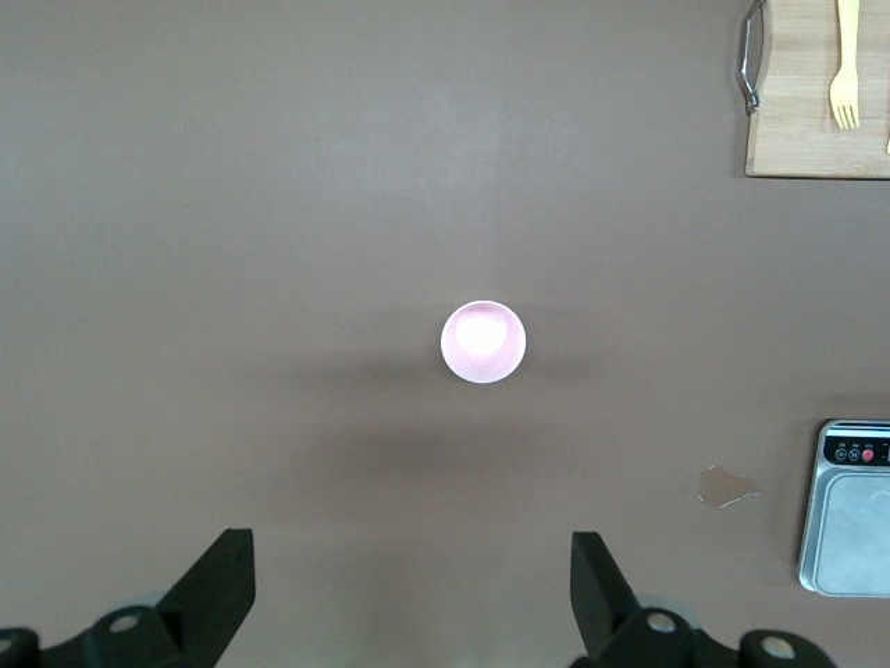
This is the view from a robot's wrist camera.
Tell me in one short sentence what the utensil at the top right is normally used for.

It is normally used for picking up food when eating.

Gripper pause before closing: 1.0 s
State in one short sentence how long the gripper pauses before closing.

The gripper pauses for 1.0 s before closing.

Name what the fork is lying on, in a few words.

A wooden board

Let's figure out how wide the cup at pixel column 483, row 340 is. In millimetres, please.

88 mm

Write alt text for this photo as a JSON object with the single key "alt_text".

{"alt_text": "Overhead view of a grey surface with a small round pale pink cup in the middle, a fork on a wooden board at the top right, a silver device with a black button panel at the right, and two black gripper fingers at the bottom."}

